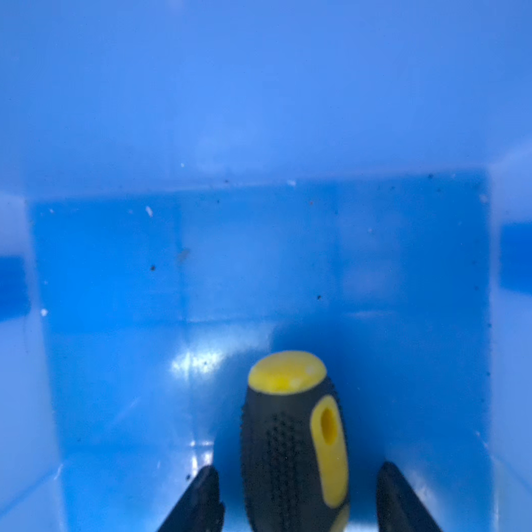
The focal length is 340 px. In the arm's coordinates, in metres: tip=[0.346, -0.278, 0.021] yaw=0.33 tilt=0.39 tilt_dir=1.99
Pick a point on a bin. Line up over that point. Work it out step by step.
Bin: at (478, 198)
Spot straight below the gripper: (298, 490)
Offset right in the picture ≈ 0.047 m
Offset up in the picture ≈ 0.074 m
Picture right, in the arm's axes = (cos(yaw), sin(yaw)) = (cos(0.33), sin(0.33)) = (0.946, 0.324)
Picture up, in the arm's axes = (-sin(yaw), cos(yaw)) = (-0.324, 0.946)
Move = offset right × picture right + offset up × picture up = 0.047 × (0.946, 0.324) + 0.074 × (-0.324, 0.946) = (0.020, 0.085) m
Target = tip + move = (0.346, -0.278) + (0.020, 0.085) = (0.366, -0.193) m
Length of the move = √(0.020² + 0.085²) = 0.087 m
Already lined up (within 0.02 m)? 0.087 ≥ 0.02, so no
